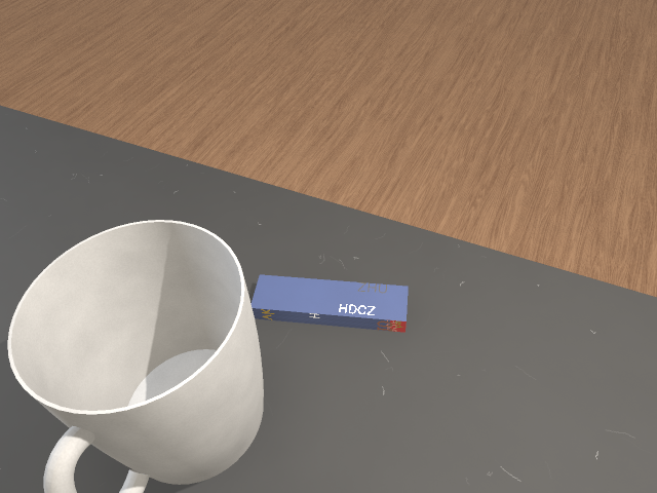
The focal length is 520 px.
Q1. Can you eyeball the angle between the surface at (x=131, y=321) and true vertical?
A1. Approx. 6°

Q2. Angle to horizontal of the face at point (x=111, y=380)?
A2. Approx. 83°

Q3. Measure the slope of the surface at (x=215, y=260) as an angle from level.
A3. Approx. 88°

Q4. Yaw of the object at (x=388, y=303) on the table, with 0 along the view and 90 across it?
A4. Approx. 78°

